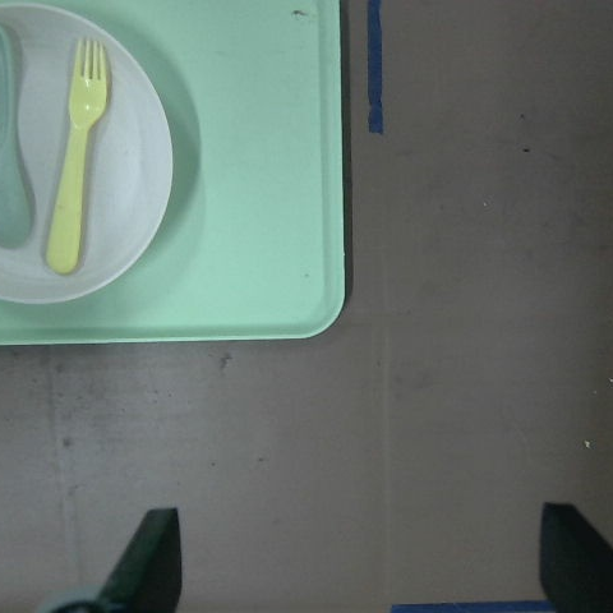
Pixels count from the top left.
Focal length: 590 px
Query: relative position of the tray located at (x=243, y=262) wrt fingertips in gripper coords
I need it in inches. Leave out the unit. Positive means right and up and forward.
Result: -2.6, 2.5, 11.3
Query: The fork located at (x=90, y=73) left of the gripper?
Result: yes
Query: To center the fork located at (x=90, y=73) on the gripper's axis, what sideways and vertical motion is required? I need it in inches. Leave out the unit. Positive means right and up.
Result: -6.7, 7.6
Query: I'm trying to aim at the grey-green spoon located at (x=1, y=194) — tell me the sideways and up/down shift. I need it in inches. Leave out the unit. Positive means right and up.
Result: -9.4, 4.4
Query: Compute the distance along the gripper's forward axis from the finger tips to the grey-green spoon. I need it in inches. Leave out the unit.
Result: 10.8
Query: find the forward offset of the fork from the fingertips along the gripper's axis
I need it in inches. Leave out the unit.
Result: 10.7
